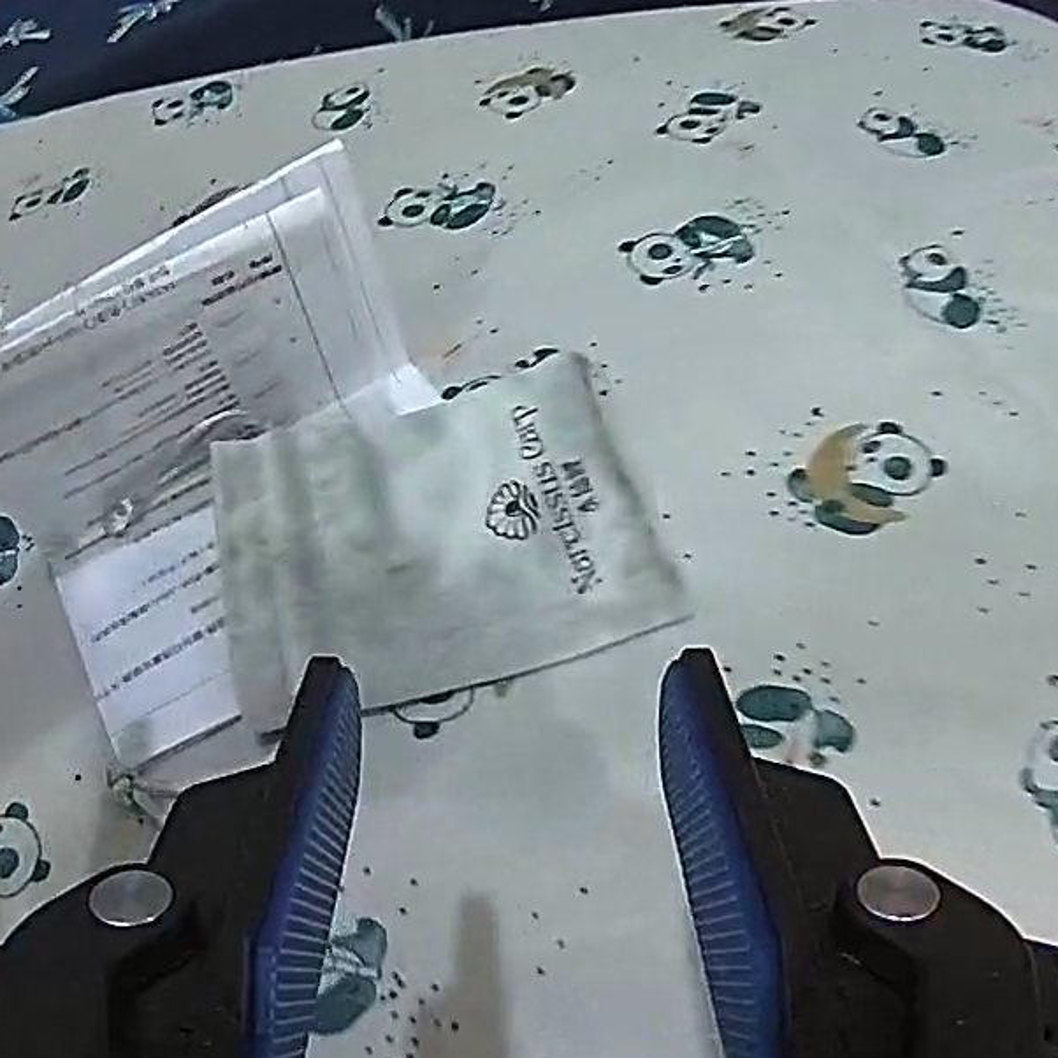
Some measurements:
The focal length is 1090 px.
Width of the grey drawstring pouch please. (Unit: centimeters) Just the number.
Answer:
9.6
